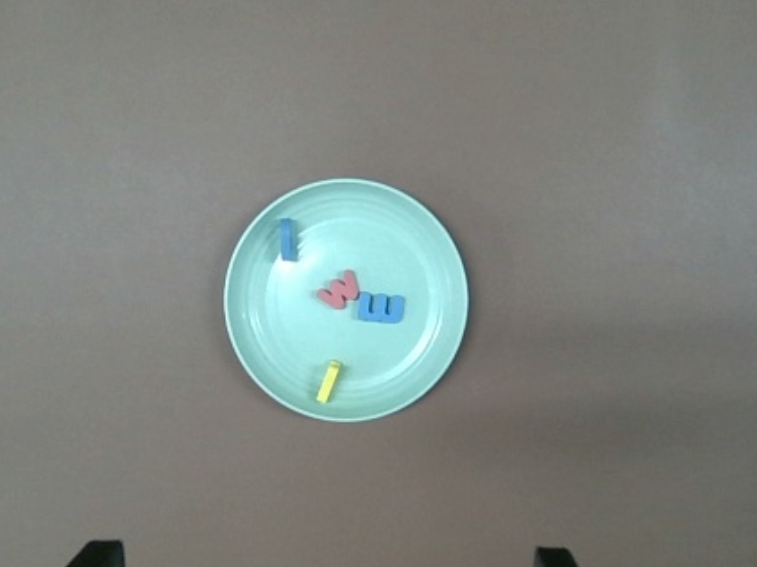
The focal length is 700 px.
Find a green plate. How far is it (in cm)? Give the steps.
Location: (358, 226)
Endpoints: (224, 300), (467, 300)
Span in the image = 467 - 224 = 243 px
True span ~ 20.0 cm
Distance = focal length * true span / span in the image = 700 * 20.0 / 243 = 57.6 cm
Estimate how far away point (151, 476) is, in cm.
60.4
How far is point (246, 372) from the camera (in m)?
0.598
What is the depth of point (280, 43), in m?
0.577
